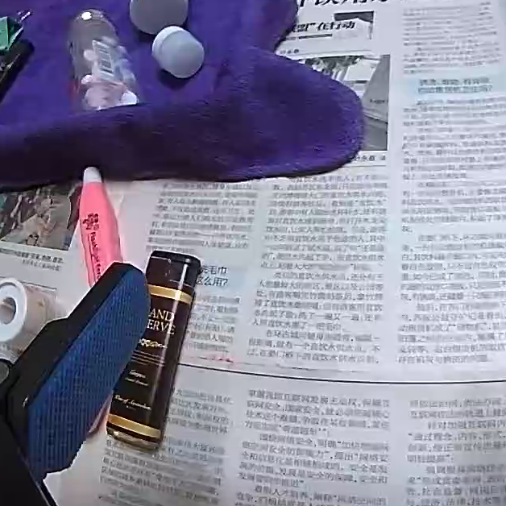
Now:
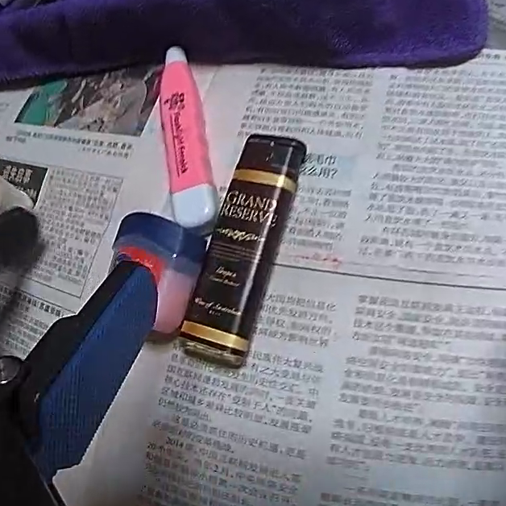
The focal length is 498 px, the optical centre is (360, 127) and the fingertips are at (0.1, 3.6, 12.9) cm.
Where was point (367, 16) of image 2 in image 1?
[247, 135]
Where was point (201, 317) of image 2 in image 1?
[121, 411]
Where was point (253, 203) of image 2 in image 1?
[155, 314]
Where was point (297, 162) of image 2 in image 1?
[193, 275]
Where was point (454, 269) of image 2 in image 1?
[329, 366]
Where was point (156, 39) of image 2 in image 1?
[73, 162]
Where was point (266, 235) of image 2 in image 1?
[167, 342]
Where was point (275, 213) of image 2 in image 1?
[174, 323]
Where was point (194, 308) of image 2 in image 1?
[116, 404]
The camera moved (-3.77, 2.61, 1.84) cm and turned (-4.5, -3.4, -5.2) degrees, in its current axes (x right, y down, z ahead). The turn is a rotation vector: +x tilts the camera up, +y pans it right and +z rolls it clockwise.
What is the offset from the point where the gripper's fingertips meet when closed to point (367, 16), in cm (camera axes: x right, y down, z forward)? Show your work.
Same point in image 1: (247, 135)
Lens distortion: small
With the camera's turn undone = (247, 135) rotated by (4.5, 3.4, 5.2) degrees = (279, 87)
Parallax in x = 279 - 367 = -88 px
Pixels from centre = 279 - 360 = -81 px
Depth = (focal length · move right - pixels from centre · move ahead) / parallax = (498 · (-3.77) - (-81) · 1.84) / (-88) = (-1877.46 - (-149.04)) / (-88) = -1728.42 / (-88) = 19.6 cm
Right of the camera = (x - centre x) · depth / focal length = (367 - 360) · 19.6 / 498 = 0.3 cm
Down from the camera = (y - centre y) · depth / focal length = (16 - 127) · 19.6 / 498 = -4.4 cm
From the fingertips = (right, down, depth) - fingertips = (0.3, -4.4, 19.6) - (0.1, 3.6, 12.9) = (0.2, -8.0, 6.7) cm
If I closed now, would that point be between the fingertips? no
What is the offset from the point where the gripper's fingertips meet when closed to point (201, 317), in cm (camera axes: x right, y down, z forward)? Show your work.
Same point in image 1: (121, 411)
Lens distortion: too large to triangulate
Depth ≈ 13.9 cm
Right of the camera ≈ -4.9 cm
Down from the camera ≈ 5.8 cm
From the fingertips = (right, down, depth) - fingertips = (-4.9, 5.8, 13.9) - (0.1, 3.6, 12.9) = (-5.0, 2.2, 1.0) cm
If I closed now, would that point be between the fingertips? no
